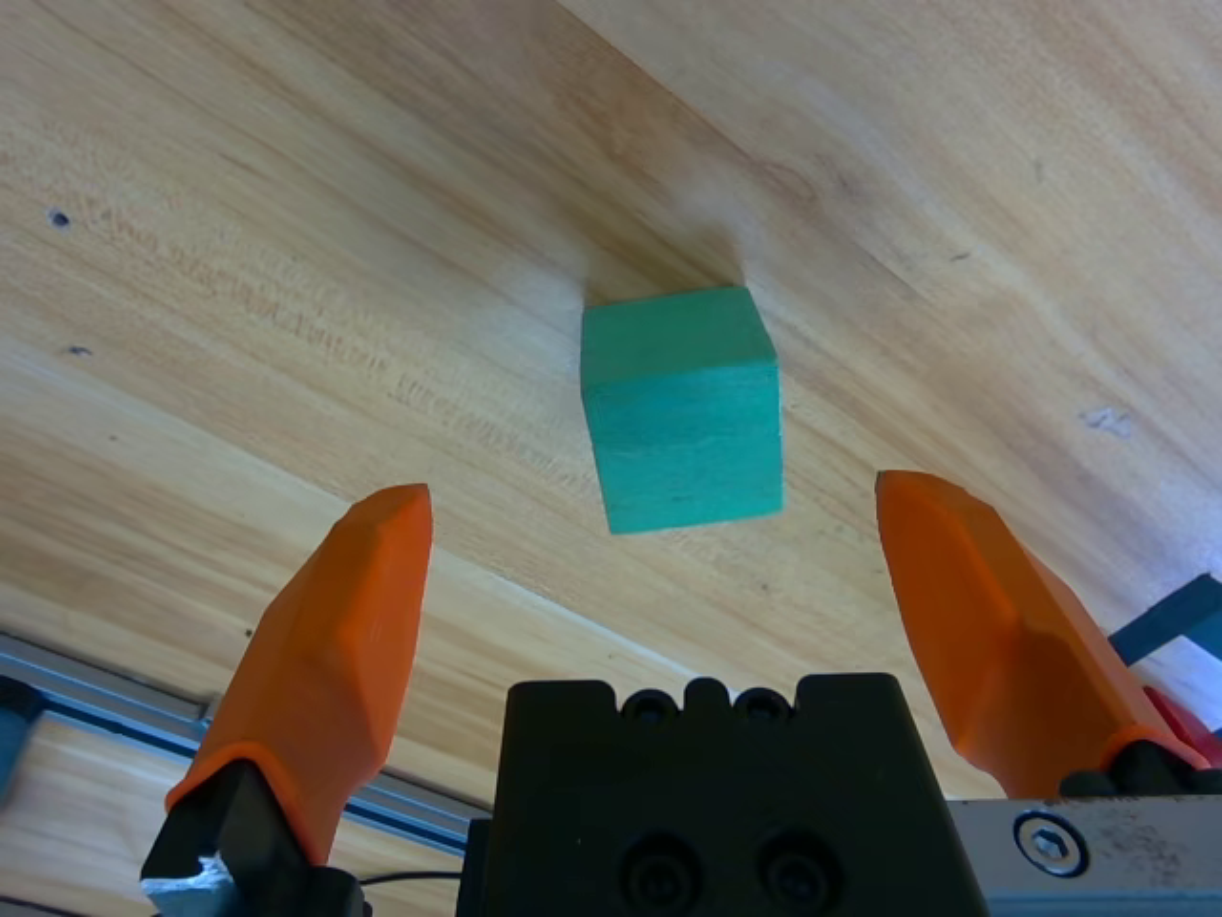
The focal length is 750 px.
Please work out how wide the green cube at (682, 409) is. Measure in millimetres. 40 millimetres
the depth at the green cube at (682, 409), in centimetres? 15.5 centimetres
